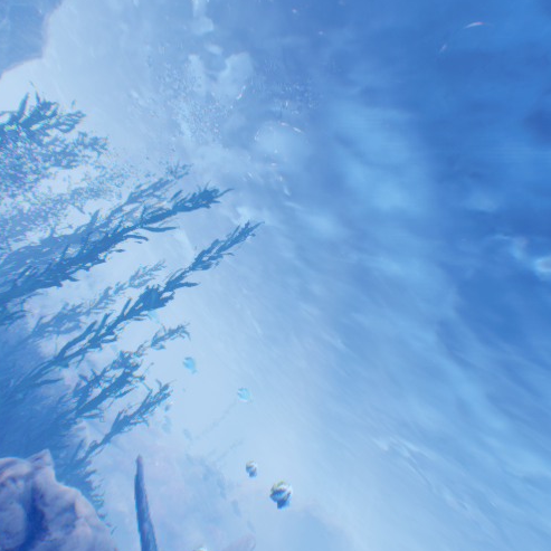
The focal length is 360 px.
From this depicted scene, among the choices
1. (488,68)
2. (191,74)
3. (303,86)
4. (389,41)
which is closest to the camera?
(488,68)

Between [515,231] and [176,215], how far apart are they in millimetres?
8694

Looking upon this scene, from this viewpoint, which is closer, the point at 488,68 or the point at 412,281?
the point at 488,68

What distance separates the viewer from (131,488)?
69.6ft

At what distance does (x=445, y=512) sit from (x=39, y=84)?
56082 millimetres

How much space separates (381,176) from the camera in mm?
11406

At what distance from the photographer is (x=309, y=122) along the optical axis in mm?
12341

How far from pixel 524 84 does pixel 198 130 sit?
14.8 m

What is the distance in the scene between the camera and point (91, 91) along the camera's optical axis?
27.7m

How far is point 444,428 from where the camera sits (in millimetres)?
17178

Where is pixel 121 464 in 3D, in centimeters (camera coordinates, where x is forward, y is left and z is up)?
(2166, 940, -1139)

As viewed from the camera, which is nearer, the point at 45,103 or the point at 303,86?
the point at 45,103

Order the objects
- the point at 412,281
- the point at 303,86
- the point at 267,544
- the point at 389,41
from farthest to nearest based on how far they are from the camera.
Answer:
the point at 267,544, the point at 412,281, the point at 303,86, the point at 389,41

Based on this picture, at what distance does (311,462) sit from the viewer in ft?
140

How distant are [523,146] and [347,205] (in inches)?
234

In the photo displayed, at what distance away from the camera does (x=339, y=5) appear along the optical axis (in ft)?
30.1

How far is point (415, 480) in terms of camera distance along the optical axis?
906 inches

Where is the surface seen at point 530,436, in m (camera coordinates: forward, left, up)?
(13.30, -8.88, -5.59)

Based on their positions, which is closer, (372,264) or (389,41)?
(389,41)

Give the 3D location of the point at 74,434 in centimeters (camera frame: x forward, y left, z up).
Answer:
(1194, 682, -533)

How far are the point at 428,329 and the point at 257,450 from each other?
234ft

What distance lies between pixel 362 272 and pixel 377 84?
7339mm

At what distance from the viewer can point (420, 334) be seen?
14.5m
